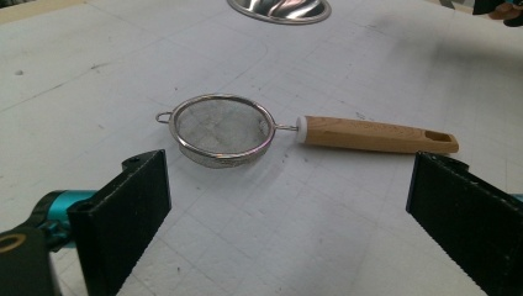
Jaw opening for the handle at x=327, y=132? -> 2.0cm
